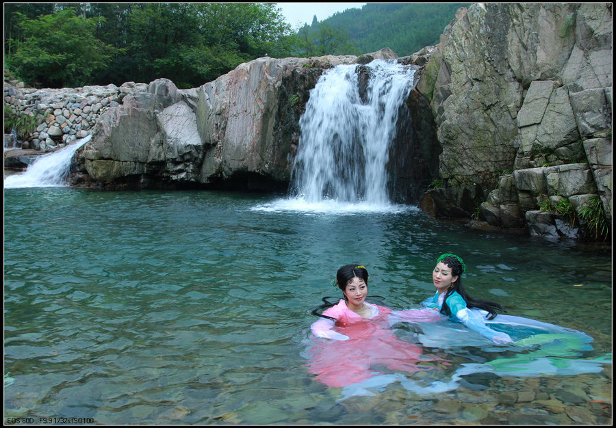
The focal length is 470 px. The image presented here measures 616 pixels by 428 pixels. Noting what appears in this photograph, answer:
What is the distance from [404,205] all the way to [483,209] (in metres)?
3.68

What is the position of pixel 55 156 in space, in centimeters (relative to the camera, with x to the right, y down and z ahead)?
(-1081, -248, 2017)

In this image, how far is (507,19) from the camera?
1034 centimetres

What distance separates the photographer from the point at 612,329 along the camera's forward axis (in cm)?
473

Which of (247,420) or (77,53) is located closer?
(247,420)

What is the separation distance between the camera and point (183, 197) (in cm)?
1633

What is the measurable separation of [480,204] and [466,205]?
421 millimetres

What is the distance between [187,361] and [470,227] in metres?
7.83

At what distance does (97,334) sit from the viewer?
4.77 m

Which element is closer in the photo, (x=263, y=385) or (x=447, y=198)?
(x=263, y=385)

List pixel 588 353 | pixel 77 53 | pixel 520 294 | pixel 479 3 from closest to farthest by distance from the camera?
pixel 588 353, pixel 520 294, pixel 479 3, pixel 77 53

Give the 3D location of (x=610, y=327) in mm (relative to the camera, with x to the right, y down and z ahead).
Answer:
(3131, 1171, 4867)

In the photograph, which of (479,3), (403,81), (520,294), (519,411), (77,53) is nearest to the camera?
(519,411)

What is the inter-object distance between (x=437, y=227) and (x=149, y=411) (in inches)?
325

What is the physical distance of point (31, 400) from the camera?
3516 millimetres

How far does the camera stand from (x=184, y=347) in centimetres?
448

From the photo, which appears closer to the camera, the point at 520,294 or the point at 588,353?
the point at 588,353

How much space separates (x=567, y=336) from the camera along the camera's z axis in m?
4.45

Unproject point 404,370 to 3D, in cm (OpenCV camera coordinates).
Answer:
(79, 128, 385)

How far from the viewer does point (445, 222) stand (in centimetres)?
1108

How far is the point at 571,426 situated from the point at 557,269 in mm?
4626

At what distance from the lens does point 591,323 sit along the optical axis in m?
4.98

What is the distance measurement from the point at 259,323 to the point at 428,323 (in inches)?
71.0
